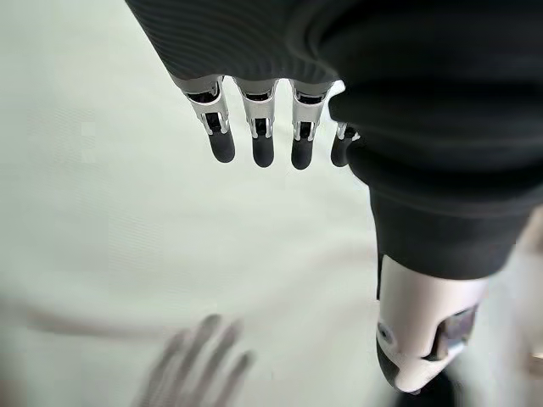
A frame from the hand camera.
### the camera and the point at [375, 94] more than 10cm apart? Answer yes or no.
no

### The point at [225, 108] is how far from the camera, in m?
0.138m

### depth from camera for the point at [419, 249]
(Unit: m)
0.062m

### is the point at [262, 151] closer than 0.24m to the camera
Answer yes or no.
yes

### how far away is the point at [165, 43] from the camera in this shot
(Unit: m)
0.075m

